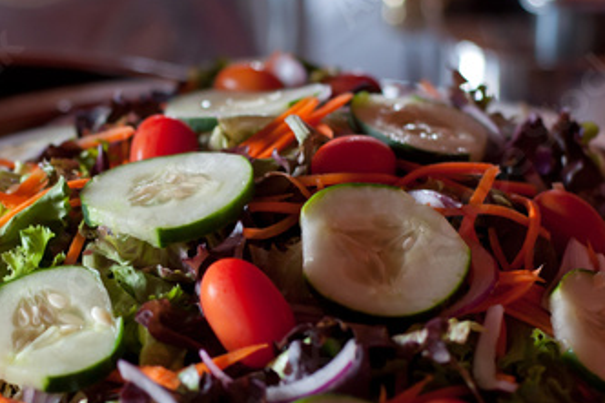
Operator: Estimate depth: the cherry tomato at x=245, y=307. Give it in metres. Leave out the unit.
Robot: 0.350
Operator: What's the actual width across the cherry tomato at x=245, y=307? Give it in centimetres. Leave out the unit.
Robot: 1.9
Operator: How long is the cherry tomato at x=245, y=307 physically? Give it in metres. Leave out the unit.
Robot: 0.028
